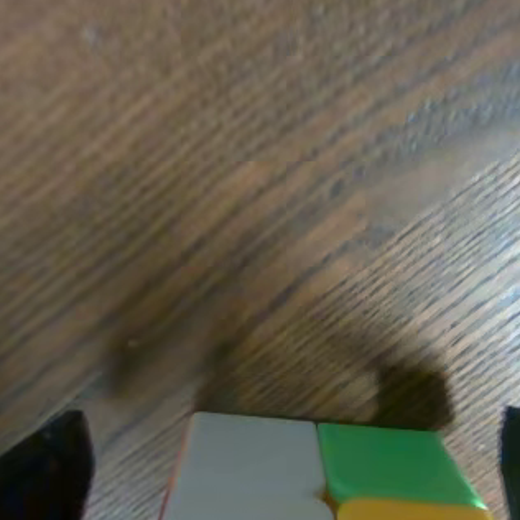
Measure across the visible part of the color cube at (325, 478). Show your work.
Actual size ≈ 4.9 cm
Opposite edges: (173, 478), (463, 478)
Size in the image = 463 - 173 = 290 px
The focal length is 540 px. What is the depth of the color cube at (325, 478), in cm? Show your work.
Depth = focal length × actual size / size in the image = 540 × 4.9 / 290 = 9.1 cm
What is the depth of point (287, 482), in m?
0.084
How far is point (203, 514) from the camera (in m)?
0.075
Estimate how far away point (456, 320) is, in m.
0.106
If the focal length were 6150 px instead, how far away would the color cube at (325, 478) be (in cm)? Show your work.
Depth = focal length × actual size / size in the image = 6150 × 4.9 / 290 = 103.9 cm
